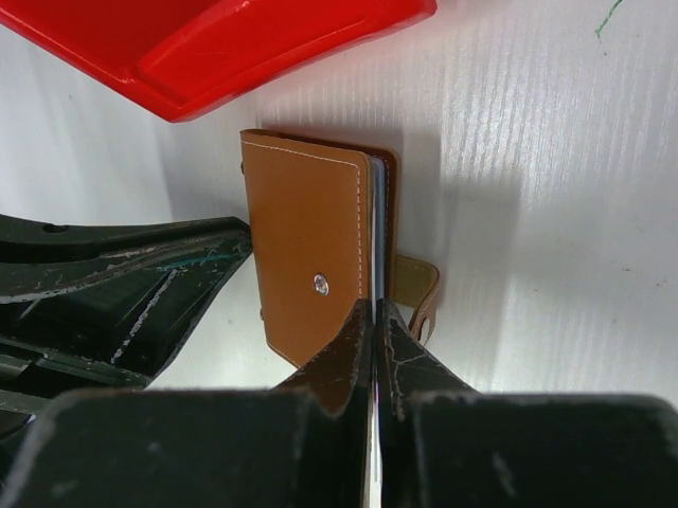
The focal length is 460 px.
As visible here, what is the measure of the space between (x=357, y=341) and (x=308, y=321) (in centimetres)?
9.6

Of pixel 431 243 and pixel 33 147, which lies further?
pixel 33 147

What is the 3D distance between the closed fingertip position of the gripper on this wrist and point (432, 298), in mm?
32

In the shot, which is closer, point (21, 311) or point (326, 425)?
point (326, 425)

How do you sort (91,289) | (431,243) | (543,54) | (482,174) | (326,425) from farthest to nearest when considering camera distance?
(91,289) → (431,243) → (482,174) → (543,54) → (326,425)

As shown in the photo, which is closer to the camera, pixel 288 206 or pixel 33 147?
pixel 288 206

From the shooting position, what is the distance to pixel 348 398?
0.233 ft

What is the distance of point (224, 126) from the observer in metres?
0.216

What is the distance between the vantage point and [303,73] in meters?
0.177

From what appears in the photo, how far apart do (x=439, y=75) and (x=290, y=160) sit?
62 mm

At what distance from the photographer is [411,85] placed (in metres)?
0.151

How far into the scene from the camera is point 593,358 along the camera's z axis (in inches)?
5.58

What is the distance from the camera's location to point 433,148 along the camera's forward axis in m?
0.153

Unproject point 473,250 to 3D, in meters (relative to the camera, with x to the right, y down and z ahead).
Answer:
(0.047, -0.001, 0.157)

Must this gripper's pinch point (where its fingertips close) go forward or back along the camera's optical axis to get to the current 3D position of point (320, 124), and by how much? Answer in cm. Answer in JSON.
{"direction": "forward", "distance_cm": 3.1}

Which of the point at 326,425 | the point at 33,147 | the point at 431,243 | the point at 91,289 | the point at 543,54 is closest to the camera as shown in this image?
the point at 326,425

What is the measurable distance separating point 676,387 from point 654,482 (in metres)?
0.132

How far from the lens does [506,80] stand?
0.430 ft

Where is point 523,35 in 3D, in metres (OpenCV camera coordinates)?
(0.052, -0.062, 0.124)

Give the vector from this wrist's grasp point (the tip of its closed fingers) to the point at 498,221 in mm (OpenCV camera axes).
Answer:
(41, -28, -2)

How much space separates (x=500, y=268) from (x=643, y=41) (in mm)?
76

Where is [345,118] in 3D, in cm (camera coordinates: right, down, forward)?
(0.3, -5.1, 17.2)

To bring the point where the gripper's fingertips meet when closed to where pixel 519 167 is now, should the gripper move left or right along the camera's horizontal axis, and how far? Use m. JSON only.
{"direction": "right", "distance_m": 0.044}

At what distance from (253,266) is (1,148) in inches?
11.41

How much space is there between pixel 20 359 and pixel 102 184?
159mm

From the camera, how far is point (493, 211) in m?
0.147

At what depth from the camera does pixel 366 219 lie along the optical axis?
0.157 metres
